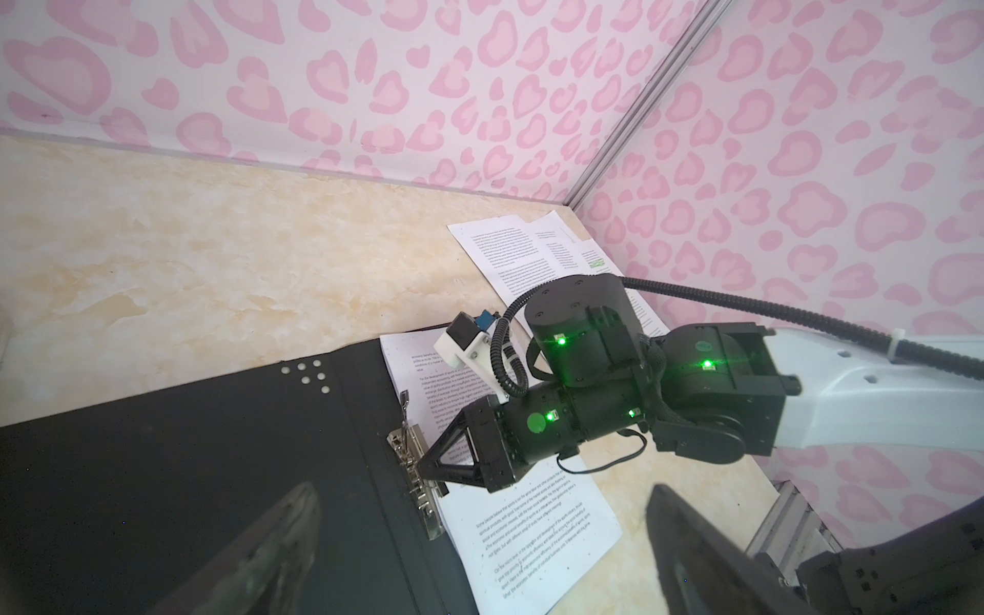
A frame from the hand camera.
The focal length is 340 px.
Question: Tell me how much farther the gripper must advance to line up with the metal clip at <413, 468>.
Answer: 0.18 m

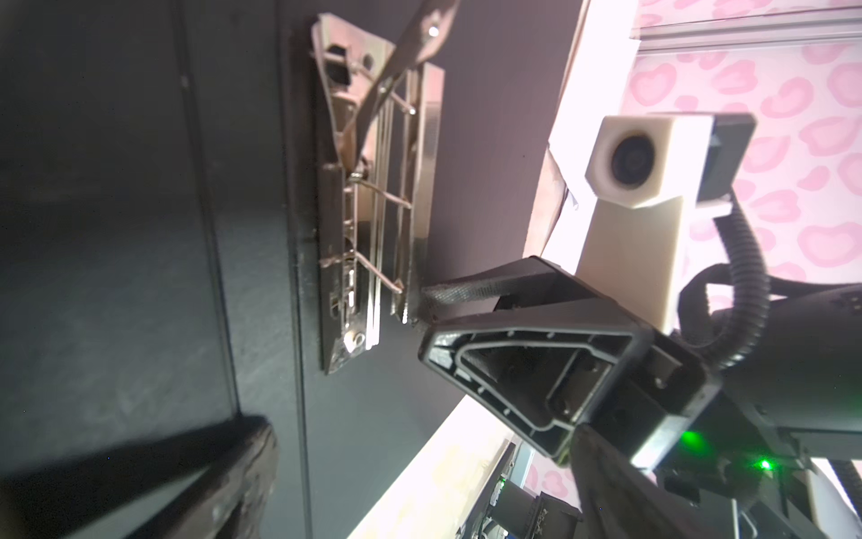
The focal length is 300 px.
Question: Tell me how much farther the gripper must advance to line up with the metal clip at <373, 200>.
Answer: 0.04 m

